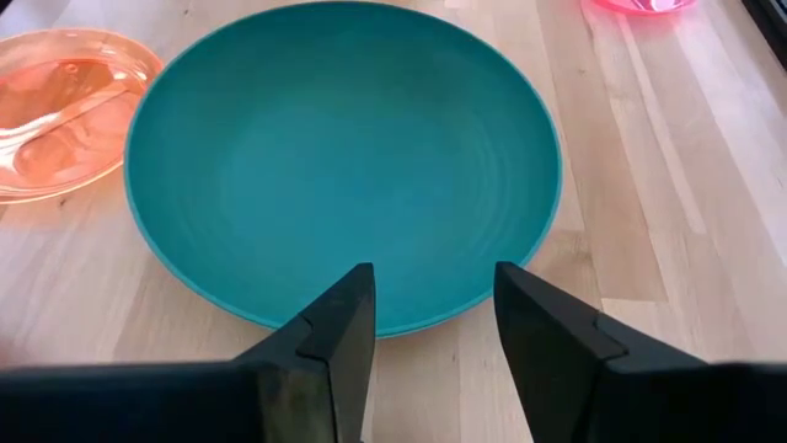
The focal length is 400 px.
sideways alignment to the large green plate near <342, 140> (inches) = left 1.8
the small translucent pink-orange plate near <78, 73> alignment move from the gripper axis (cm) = left 24.9, then up 5.7
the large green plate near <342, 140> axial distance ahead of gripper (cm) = 18.5
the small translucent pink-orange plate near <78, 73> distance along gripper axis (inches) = 8.8
